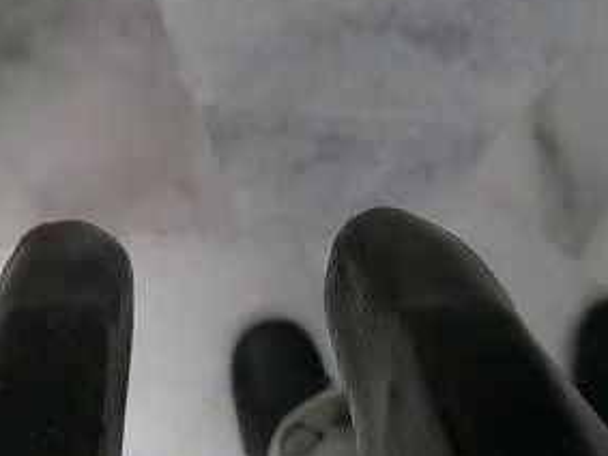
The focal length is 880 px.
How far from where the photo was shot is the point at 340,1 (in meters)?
0.64

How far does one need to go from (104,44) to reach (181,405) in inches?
10.67

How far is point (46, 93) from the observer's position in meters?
0.61

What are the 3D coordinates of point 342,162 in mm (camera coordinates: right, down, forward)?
(26, -48, 643)

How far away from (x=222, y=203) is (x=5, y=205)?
16.0cm

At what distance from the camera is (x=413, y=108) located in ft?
2.13

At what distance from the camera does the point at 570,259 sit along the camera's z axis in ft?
2.19

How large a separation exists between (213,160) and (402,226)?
544mm

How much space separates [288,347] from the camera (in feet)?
2.06

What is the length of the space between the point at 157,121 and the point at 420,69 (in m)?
0.20

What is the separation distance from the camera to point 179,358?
2.070 feet

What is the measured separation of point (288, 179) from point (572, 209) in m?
0.21

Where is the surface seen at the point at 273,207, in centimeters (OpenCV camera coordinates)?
(-2.3, -1.5, 63.7)

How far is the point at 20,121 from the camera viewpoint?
2.013 ft

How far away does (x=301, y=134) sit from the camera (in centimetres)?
63.9

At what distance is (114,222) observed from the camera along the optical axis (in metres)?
0.62

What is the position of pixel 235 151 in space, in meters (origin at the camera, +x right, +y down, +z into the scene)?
(-0.051, -0.056, 0.633)

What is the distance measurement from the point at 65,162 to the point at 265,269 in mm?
166
